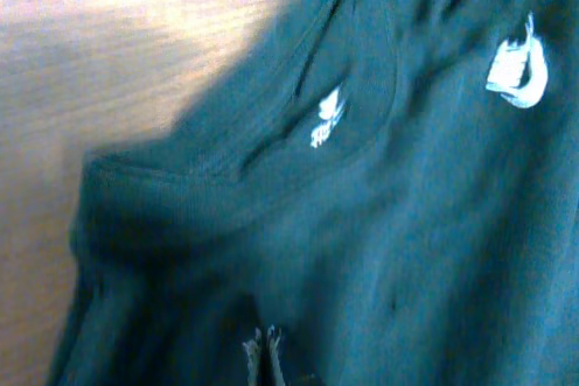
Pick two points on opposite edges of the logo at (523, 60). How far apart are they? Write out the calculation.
Physical size: about 2.3 cm
Opposite edges: (497, 51), (546, 68)
Apparent size = sqrt((546 - 497)^2 + (68 - 51)^2) = 52 px
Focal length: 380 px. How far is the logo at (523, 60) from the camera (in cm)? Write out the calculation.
Depth = focal length * physical size / apparent size = 380 * 2.3 / 52 = 16.8 cm
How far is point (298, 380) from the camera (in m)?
0.066
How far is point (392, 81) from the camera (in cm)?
15.8
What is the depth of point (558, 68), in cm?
17.2
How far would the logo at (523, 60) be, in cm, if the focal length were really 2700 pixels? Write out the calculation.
Depth = focal length * physical size / apparent size = 2700 * 2.3 / 52 = 119.4 cm
